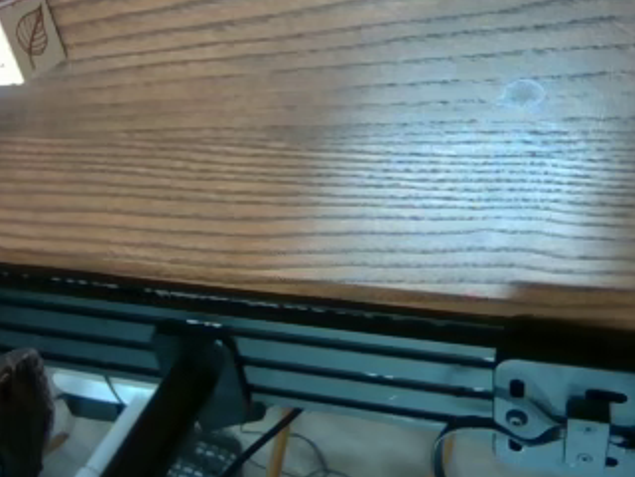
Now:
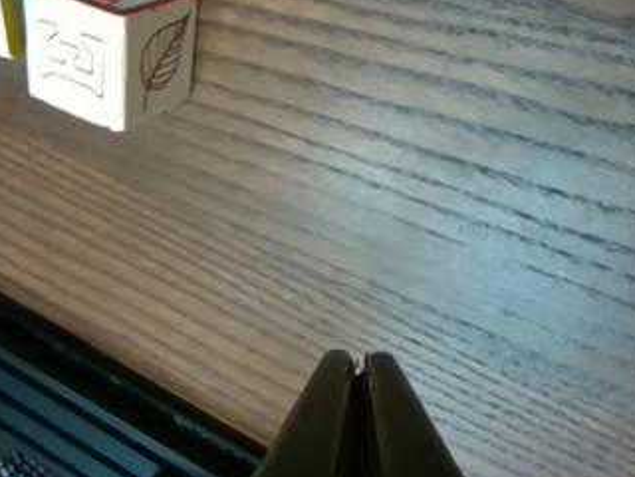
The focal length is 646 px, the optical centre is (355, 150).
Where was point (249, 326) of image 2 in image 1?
[169, 200]
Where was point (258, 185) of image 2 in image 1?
[128, 97]
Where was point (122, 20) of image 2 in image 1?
out of view
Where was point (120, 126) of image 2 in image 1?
[20, 80]
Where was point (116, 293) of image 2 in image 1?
[87, 221]
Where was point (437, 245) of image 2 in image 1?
[233, 83]
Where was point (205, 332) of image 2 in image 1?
[148, 219]
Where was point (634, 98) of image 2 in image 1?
out of view
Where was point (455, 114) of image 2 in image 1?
out of view
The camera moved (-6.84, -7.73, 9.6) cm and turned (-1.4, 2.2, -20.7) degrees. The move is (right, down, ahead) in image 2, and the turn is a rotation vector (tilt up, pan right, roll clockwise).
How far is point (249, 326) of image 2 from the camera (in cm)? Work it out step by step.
In image 1: (169, 200)
Lens distortion: small
Without the rotation = (169, 200) rotated by (1.4, -2.2, 20.7) degrees = (139, 111)
Parallax in y = 111 - 326 = -215 px
Pixels from centre = 111 - 150 = -39 px
Depth = (focal length * move down - pixels from centre * move ahead) / parallax = (646 * (-7.73) - (-39) * 9.6) / (-215) = (-4993.58 - (-374.4)) / (-215) = -4619.18 / (-215) = 21.5 cm
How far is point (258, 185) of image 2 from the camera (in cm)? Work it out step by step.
In image 1: (128, 97)
Lens distortion: small
Without the rotation = (128, 97) rotated by (1.4, -2.2, 20.7) degrees = (136, -2)
Parallax in y = -2 - 185 = -187 px
Pixels from centre = -2 - 150 = -152 px
Depth = (focal length * move down - pixels from centre * move ahead) / parallax = (646 * (-7.73) - (-152) * 9.6) / (-187) = (-4993.58 - (-1459.2)) / (-187) = -3534.38 / (-187) = 18.9 cm
